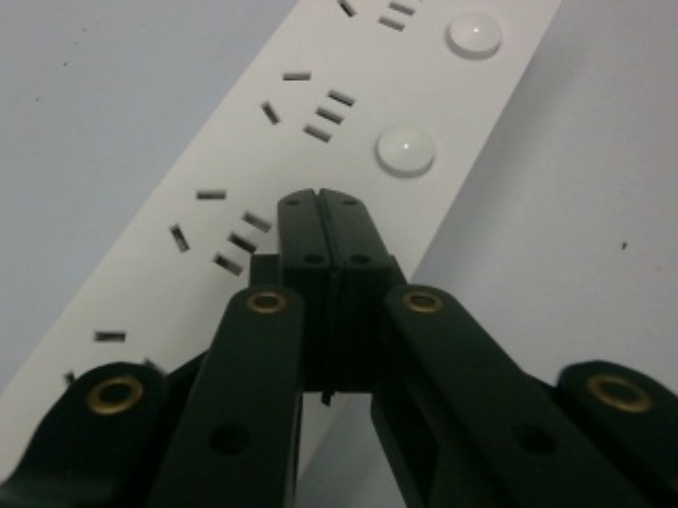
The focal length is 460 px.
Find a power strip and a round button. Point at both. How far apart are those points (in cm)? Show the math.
Power strip: pixel (359, 111), depth ≈ 12.3 cm
Round button: pixel (475, 30), depth ≈ 12.6 cm
Gap in the image plane ≈ 4.0 cm
Depth gap = 12.6 − 12.3 = 0.3 cm
Distance = √(gap in the image plane² + depth gap²) = √(4.0² + 0.3²) = 4.0 cm
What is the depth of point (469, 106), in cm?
12.1
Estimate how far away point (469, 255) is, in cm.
14.0
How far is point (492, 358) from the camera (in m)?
0.064
